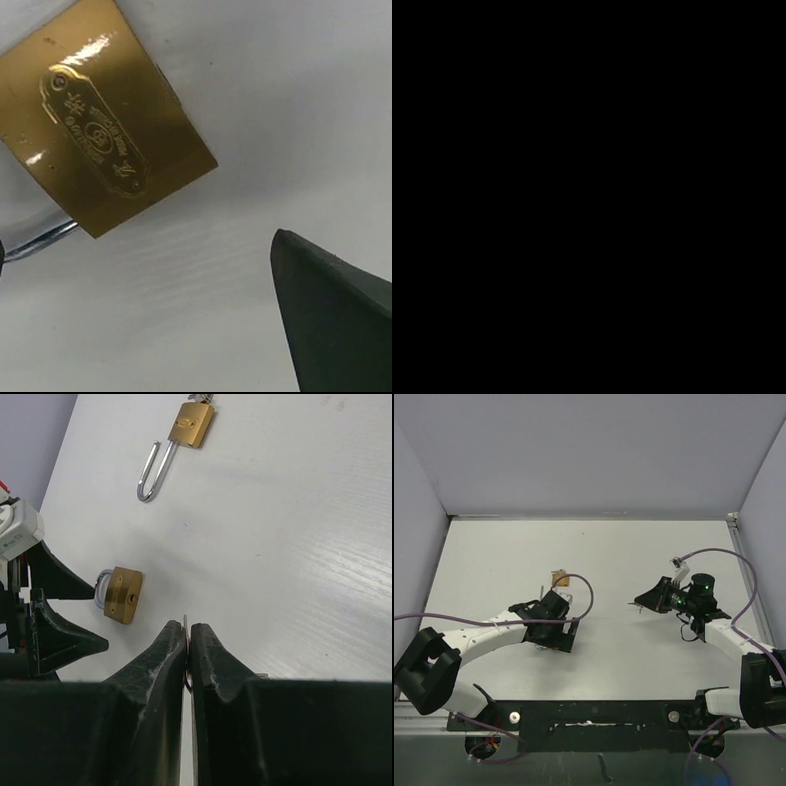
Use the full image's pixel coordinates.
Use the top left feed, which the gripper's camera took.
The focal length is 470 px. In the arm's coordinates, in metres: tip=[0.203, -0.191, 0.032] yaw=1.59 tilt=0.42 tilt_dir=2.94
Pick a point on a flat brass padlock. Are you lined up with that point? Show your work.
Flat brass padlock: pixel (90, 109)
Where the gripper would land: (133, 222)
Gap right in the picture ≈ -0.012 m
Gap up in the picture ≈ 0.040 m
Picture right, in the arm's axes = (cos(yaw), sin(yaw)) = (cos(1.59), sin(1.59)) = (-0.019, 1.000)
Picture up, in the arm's axes = (-sin(yaw), cos(yaw)) = (-1.000, -0.019)
Move = gap right × picture right + gap up × picture up = -0.012 × (-0.019, 1.000) + 0.040 × (-1.000, -0.019) = (-0.040, -0.013) m
New position = tip + move = (0.203, -0.191) + (-0.040, -0.013) = (0.163, -0.204) m
Length of the move = √((-0.040)² + (-0.013)²) = 0.042 m
Lined up (within 0.02 m)? 0.042 ≥ 0.02, so no
